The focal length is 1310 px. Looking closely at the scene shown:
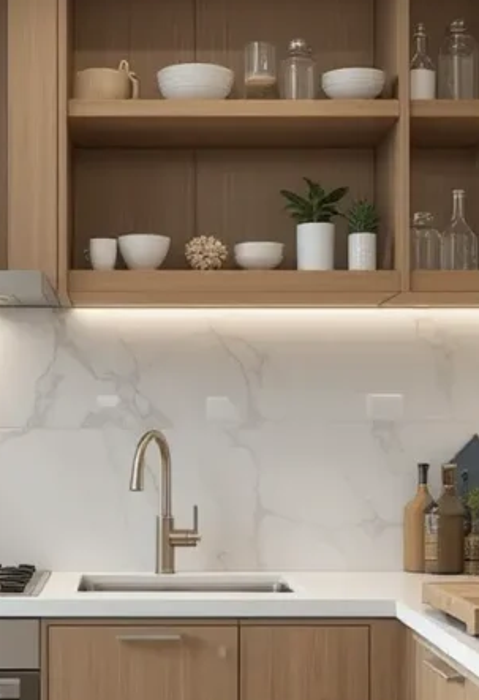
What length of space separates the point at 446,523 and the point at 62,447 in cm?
105

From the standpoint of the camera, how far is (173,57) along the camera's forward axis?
142 inches

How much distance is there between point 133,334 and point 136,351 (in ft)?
0.16

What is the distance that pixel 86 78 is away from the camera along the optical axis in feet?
11.0

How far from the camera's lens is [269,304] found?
133 inches

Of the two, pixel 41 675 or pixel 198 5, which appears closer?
pixel 41 675

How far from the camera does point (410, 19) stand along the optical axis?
3.57 metres

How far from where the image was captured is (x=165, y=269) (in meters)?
3.53

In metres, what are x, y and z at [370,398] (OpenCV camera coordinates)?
(0.36, 0.14, 3.63)

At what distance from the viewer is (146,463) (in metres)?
3.59

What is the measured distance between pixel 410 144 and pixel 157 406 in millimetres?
965

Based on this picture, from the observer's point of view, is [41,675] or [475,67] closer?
[41,675]

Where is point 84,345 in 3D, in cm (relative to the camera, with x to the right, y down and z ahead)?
(-43, -1, 357)

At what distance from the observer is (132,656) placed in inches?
115

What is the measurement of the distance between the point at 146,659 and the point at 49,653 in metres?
0.22

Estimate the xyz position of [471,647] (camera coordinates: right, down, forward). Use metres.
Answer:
(0.42, 0.54, 2.38)

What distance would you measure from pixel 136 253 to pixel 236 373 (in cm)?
48

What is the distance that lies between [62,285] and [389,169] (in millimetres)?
898

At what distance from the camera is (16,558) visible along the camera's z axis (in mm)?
3532

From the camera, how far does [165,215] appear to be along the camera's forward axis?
3.60 m

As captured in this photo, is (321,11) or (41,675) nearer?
(41,675)
